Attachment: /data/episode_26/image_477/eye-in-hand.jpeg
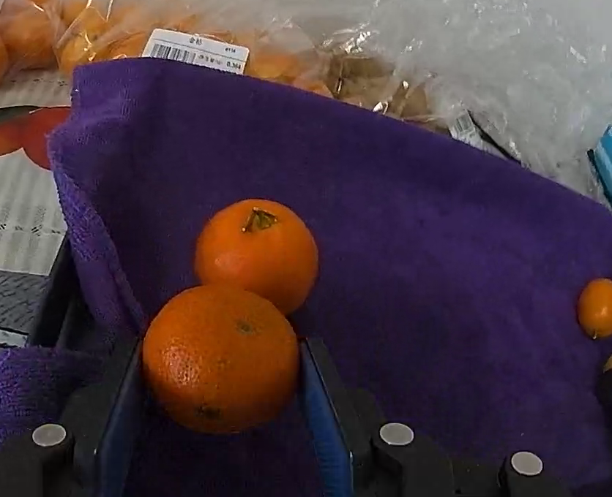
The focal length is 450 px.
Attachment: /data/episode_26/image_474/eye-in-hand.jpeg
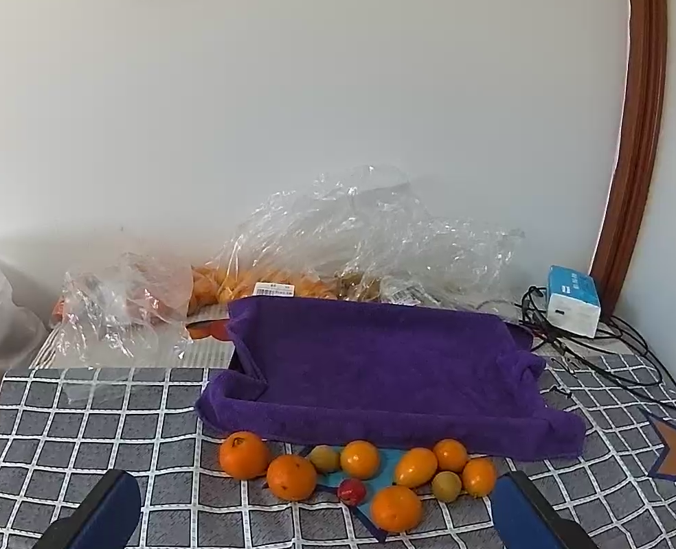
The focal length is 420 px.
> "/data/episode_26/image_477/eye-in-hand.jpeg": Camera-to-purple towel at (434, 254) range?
22.0cm
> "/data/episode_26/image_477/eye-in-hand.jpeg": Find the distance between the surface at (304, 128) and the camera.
21.7cm
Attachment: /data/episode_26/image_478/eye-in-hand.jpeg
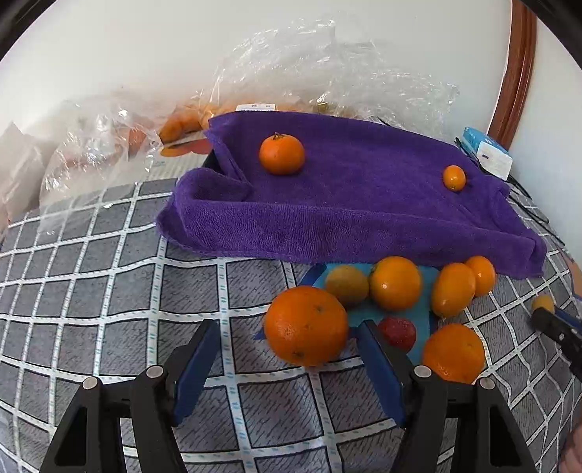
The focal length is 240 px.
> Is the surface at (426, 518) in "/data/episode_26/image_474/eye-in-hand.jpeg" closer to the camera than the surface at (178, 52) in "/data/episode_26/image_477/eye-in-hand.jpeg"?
No
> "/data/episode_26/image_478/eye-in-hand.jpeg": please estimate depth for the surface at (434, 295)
13.6cm
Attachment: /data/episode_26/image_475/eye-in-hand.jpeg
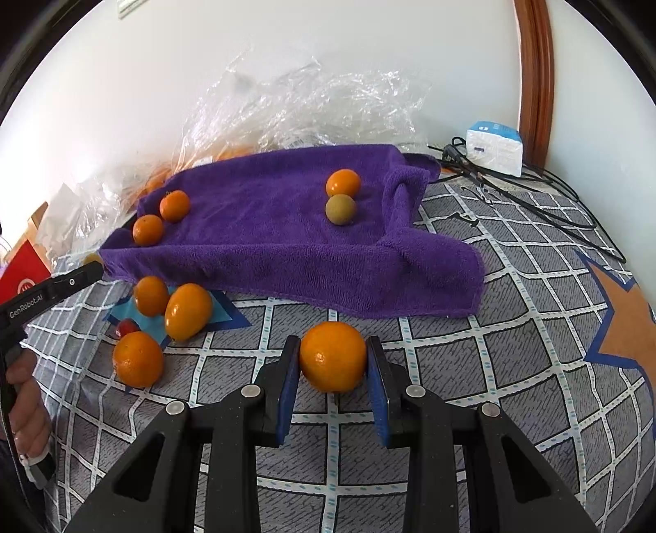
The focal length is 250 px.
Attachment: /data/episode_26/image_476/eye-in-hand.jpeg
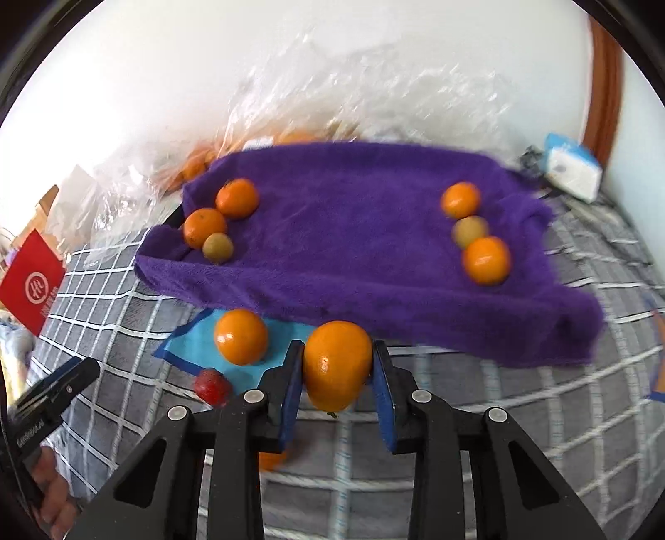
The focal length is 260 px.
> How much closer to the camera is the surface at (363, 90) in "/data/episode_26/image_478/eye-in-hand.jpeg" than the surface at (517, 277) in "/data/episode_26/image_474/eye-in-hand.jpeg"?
40.5cm
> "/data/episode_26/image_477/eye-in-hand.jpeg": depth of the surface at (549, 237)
27.0cm
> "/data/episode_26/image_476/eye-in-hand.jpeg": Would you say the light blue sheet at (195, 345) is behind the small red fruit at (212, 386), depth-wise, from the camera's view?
Yes
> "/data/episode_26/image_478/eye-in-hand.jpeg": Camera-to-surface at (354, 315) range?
13.1cm
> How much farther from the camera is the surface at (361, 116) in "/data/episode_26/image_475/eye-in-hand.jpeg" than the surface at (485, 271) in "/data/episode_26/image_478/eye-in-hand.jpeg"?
20.0cm
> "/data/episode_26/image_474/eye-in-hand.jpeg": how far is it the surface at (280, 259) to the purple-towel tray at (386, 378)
23.9cm
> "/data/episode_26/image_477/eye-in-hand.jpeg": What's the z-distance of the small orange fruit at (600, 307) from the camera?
21.8cm
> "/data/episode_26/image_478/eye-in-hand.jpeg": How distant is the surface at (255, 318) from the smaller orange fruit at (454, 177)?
26.9cm
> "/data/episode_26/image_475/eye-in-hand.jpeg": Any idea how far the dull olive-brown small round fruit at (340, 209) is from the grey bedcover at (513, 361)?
16.7cm
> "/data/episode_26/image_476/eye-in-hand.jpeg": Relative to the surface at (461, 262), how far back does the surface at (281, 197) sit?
8.3cm
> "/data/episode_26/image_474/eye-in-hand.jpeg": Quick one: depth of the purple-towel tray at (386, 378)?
45.7cm
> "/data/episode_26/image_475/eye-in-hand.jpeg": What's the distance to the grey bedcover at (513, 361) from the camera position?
10.9cm
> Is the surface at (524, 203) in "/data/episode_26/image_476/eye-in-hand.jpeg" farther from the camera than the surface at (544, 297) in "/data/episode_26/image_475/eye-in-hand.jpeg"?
Yes
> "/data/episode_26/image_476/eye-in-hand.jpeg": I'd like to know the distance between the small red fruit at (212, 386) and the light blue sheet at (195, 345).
4.9cm
